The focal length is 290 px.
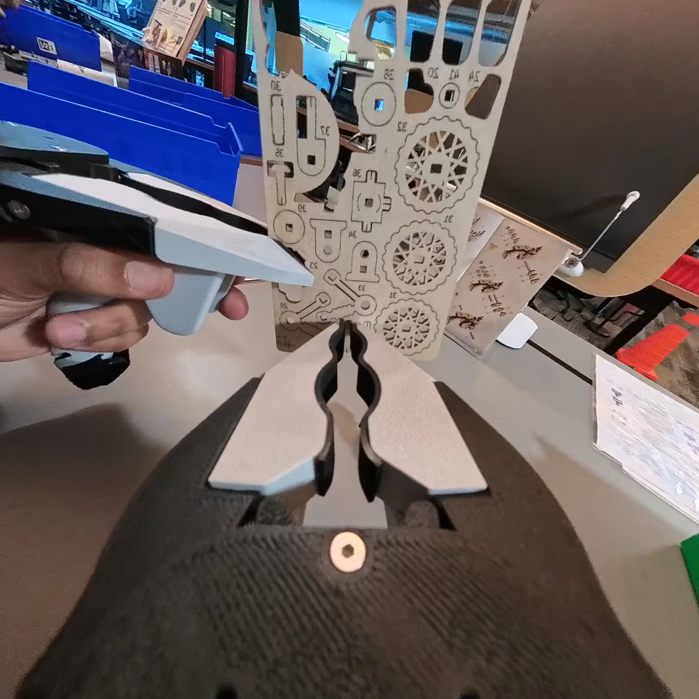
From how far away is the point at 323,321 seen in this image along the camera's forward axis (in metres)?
0.154

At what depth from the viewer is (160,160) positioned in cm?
40.1

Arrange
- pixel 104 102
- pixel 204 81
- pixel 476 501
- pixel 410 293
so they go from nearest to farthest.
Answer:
pixel 476 501 < pixel 410 293 < pixel 104 102 < pixel 204 81

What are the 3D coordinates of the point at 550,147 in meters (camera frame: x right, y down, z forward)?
(0.256, -0.258, 0.374)

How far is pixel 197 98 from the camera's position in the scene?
640mm

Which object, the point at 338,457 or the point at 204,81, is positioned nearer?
the point at 338,457

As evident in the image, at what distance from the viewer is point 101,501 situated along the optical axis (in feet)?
0.528

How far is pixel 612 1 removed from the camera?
367 mm

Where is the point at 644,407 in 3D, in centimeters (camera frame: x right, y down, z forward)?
(43.9, 8.6, 43.6)

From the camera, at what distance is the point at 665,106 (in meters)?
0.326

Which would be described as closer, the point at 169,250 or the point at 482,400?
the point at 169,250

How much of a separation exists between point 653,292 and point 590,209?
1503mm

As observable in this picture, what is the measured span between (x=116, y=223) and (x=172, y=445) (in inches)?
5.72

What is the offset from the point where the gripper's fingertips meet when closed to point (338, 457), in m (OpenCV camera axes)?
(-0.009, 0.097, 0.071)

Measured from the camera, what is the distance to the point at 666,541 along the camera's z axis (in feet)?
0.853

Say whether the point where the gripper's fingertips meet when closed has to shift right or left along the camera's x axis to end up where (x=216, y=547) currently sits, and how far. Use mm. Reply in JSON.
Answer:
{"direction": "left", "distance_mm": 23}

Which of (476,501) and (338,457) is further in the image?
(338,457)

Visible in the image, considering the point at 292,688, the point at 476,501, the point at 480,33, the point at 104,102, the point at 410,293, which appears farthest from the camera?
the point at 104,102

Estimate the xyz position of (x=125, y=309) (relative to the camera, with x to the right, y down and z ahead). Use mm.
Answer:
(-114, -20, 149)

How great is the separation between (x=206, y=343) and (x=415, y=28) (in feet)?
0.837

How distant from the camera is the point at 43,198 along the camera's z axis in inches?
3.65

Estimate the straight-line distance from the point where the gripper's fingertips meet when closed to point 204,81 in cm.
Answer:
403.3

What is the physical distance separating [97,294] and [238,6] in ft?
5.864

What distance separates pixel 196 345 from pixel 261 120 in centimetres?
20.1

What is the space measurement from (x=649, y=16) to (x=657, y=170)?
200 millimetres

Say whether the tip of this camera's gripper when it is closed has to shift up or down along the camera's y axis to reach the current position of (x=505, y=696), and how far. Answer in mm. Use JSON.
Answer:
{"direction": "down", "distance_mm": 58}

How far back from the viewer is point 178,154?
402mm
